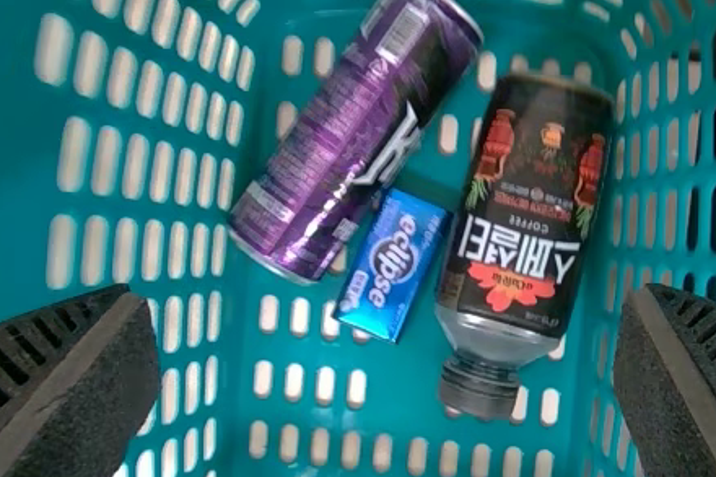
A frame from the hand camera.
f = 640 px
Prompt: Starting from the middle of the photo, should the arm slide right or left to touch the basket located at (126, 25)?
Response: left

Prompt: Suppose the image is mirrored so that its left and right trade places. Is the basket located at (126, 25) then on the left or right side?
Response: right

